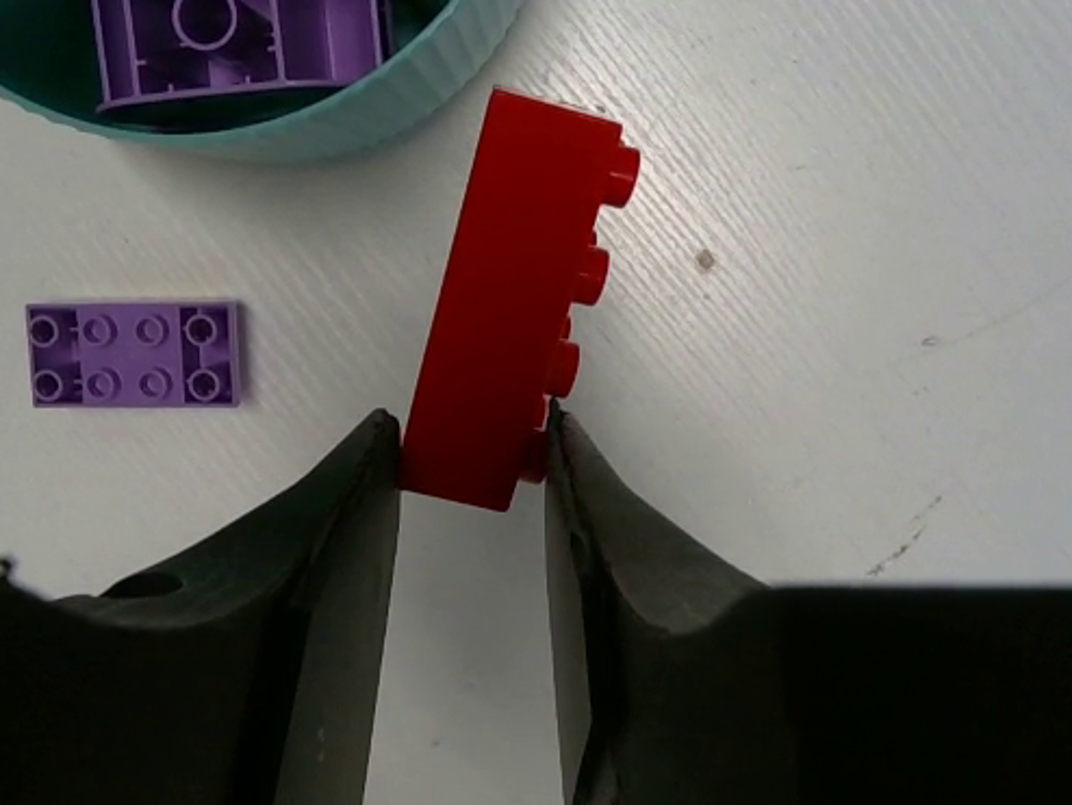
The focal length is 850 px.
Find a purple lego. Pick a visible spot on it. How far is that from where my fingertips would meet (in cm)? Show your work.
Where the fingertips would meet: at (474, 428), depth: about 14.9 cm
Purple lego: at (103, 354), depth: about 25.2 cm
Ahead = object depth - fingertip depth = 25.2 - 14.9 = 10.3 cm
Right of the fingertips: about -11.5 cm
Down from the fingertips: about -1.0 cm
Total distance = sqrt(ahead^2 + right^2 + down^2) = sqrt(10.3^2 + (-11.5)^2 + (-1.0)^2) = 15.5 cm
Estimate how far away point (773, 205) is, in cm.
25.6
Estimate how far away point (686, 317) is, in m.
0.262
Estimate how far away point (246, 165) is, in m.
0.262
